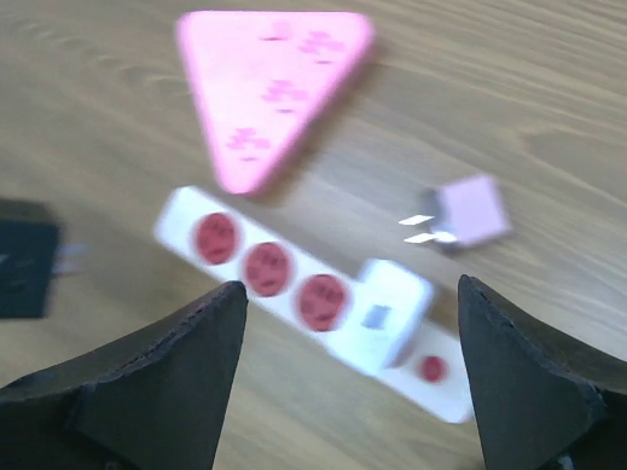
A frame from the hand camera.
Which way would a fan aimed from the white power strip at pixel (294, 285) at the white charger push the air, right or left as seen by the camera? right
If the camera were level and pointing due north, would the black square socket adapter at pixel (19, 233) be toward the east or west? west
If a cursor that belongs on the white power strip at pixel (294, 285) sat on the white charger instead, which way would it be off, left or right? right
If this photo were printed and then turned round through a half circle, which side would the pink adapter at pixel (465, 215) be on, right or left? left
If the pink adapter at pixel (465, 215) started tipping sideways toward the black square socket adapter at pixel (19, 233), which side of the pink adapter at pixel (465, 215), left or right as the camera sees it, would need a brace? left
